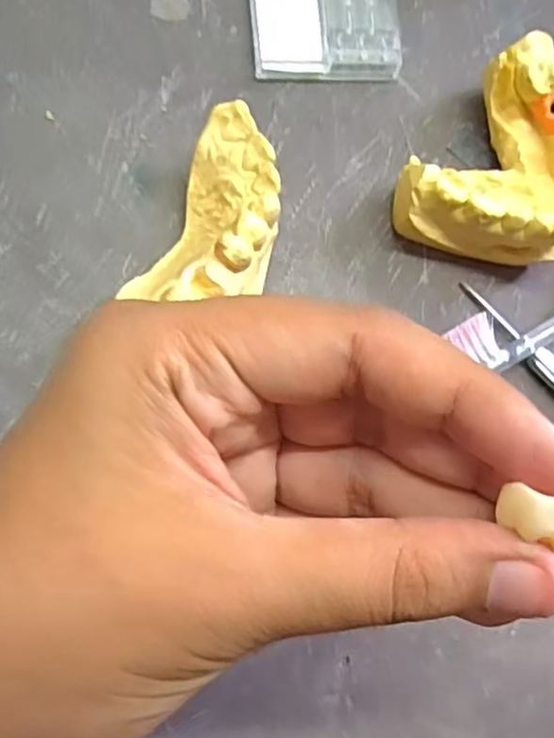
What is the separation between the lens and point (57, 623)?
0.324 ft

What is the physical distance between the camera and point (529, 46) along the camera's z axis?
190 mm

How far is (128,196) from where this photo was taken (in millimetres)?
195

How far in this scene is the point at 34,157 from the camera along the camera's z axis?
192mm

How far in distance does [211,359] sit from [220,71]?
12.7 cm

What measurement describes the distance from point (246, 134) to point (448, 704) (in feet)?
0.564

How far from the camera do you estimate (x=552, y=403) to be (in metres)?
0.206

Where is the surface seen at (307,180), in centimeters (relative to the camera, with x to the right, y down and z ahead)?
(0.9, -5.6, 20.3)

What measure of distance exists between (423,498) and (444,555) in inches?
0.71

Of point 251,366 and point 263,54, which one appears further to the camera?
point 263,54

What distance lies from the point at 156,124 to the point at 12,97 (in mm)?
40

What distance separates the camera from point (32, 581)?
0.325ft

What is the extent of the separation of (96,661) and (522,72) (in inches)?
7.27

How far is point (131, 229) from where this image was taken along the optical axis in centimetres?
19.3

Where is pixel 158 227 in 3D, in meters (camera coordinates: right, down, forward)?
(-0.034, -0.041, 0.194)

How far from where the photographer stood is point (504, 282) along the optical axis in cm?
20.9

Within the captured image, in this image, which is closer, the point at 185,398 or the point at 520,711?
the point at 185,398

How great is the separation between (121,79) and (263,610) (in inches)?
6.33

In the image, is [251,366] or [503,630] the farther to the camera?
[503,630]

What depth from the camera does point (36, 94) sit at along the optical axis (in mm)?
194

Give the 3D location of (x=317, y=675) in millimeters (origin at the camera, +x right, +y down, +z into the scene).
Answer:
(11, 87, 187)
